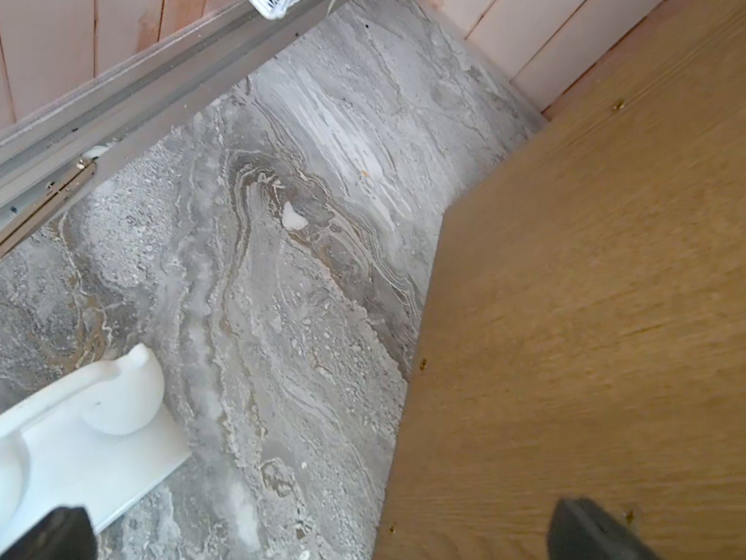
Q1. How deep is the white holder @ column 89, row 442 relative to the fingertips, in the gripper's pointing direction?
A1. Roughly 6.2 cm.

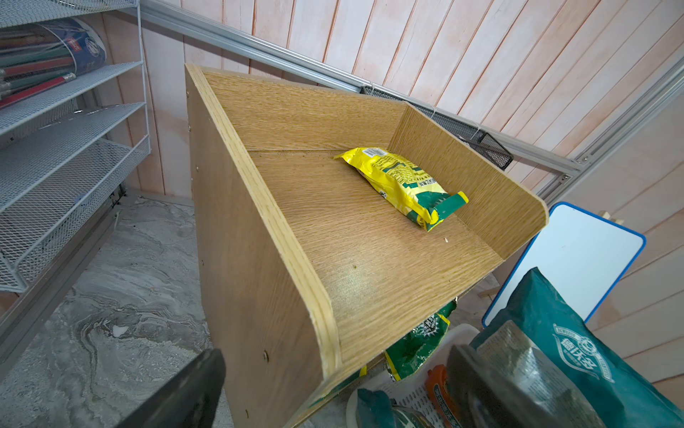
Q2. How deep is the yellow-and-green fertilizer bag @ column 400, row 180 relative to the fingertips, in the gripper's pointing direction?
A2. Roughly 20.7 cm.

